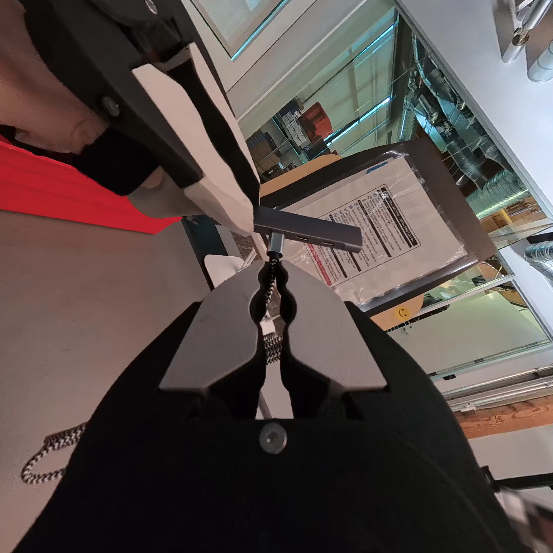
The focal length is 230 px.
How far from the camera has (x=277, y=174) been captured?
4.116 metres

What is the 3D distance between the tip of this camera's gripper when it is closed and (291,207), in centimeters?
32.1

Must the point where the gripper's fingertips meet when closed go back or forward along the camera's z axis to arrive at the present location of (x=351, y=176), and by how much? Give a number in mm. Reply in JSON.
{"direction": "forward", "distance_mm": 283}

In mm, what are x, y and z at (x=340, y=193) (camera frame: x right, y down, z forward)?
(118, -154, 430)

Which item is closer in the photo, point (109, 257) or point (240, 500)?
point (240, 500)

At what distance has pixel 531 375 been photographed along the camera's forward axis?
3.429 m

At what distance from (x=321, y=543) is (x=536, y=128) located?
3173 millimetres

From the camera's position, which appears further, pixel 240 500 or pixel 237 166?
pixel 237 166

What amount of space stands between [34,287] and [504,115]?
3197 millimetres

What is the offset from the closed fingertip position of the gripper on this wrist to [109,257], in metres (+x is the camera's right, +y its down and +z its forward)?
(-0.229, -0.019, 0.175)

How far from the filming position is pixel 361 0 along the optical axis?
7.657 feet

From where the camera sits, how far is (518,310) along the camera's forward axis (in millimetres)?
3410

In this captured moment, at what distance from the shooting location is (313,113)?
3557 mm

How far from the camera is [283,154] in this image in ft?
12.772

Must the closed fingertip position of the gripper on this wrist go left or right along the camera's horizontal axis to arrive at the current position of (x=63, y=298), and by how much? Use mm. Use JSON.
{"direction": "left", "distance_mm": 232}

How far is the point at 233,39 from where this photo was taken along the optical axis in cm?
256.5

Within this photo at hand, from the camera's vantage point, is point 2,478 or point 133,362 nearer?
point 133,362

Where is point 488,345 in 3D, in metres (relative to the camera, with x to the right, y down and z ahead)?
(3.051, 0.999, 3.346)

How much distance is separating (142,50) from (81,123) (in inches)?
1.46

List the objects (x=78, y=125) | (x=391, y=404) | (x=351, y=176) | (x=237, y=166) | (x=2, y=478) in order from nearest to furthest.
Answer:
(x=391, y=404) → (x=78, y=125) → (x=237, y=166) → (x=2, y=478) → (x=351, y=176)

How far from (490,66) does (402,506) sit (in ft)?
10.960

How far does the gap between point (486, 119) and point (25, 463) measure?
3233mm

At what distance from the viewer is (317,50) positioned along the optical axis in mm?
2788

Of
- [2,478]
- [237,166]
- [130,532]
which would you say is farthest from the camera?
[2,478]

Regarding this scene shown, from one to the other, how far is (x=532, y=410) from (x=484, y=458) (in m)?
2.537

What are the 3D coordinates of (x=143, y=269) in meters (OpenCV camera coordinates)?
(-0.205, -0.011, 0.358)

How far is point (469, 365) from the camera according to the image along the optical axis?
3.337m
